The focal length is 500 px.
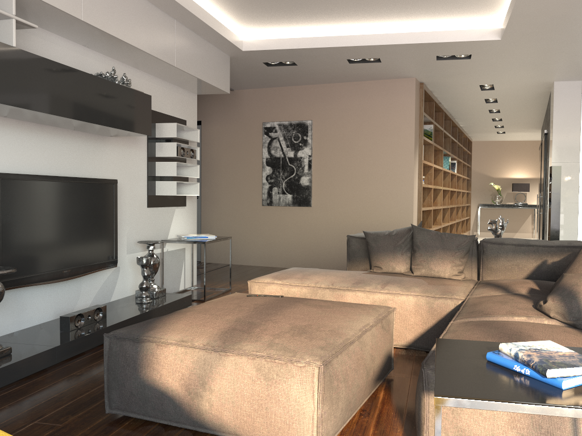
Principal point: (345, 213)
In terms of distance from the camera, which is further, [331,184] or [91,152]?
[331,184]

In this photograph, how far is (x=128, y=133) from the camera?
3786 millimetres

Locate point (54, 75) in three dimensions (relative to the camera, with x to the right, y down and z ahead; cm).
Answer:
(-173, -82, 296)

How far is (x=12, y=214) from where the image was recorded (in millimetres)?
2987

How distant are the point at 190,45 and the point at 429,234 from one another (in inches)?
109

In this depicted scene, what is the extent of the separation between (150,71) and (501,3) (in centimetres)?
315

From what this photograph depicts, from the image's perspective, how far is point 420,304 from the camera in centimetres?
316

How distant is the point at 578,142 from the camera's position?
6328 mm

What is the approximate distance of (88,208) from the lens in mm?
3630

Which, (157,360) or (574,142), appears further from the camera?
(574,142)

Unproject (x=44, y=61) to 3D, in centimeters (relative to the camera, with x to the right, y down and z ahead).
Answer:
(-174, -88, 288)

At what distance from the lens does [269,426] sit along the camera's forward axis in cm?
190

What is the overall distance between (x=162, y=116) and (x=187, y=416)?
11.3 feet

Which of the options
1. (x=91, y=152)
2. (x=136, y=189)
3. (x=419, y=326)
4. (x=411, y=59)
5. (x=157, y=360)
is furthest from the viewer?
(x=411, y=59)

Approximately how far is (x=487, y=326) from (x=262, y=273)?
4.50 metres

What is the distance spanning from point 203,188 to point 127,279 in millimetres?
3206

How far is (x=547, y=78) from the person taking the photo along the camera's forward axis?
6186 mm

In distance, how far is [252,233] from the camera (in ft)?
23.3

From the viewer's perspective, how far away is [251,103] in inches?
278

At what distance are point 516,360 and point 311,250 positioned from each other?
5607mm

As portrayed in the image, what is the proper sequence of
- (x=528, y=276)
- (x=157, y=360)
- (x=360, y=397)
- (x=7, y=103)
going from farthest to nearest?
1. (x=528, y=276)
2. (x=7, y=103)
3. (x=360, y=397)
4. (x=157, y=360)

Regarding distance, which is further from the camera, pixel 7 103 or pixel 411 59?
pixel 411 59

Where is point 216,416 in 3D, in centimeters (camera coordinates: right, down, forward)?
(-51, 80, 198)
